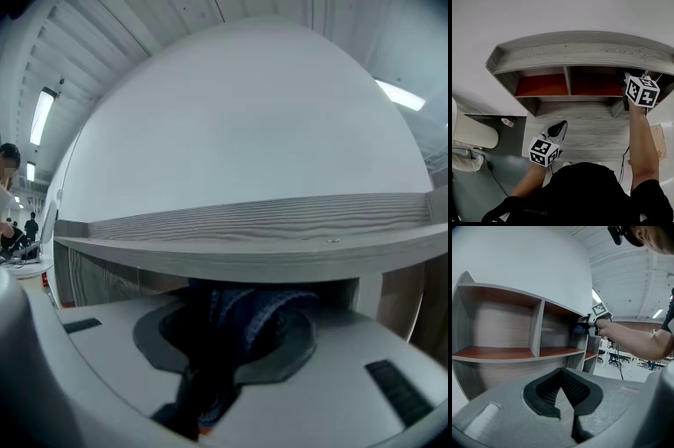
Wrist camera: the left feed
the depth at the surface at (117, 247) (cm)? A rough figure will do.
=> 9 cm, roughly.
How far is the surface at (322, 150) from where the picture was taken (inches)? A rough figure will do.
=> 6 in from the camera.
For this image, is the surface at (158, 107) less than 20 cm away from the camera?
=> Nope.
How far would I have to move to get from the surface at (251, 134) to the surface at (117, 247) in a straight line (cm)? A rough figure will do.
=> 24 cm or so.
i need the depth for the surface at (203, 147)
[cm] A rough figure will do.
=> About 23 cm from the camera.
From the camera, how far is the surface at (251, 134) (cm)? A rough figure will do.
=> It's 20 cm away.
